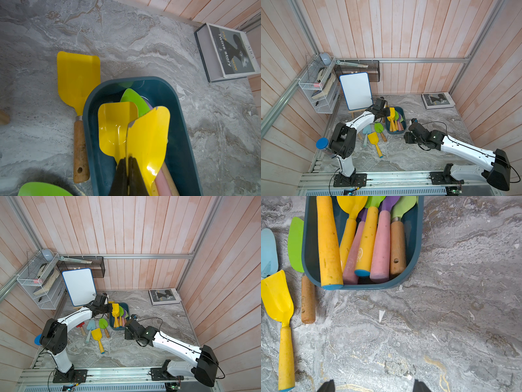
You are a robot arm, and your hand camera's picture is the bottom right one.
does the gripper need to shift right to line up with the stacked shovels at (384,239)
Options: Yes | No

Yes

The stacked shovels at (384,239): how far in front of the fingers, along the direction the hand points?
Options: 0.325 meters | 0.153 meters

0.153 meters

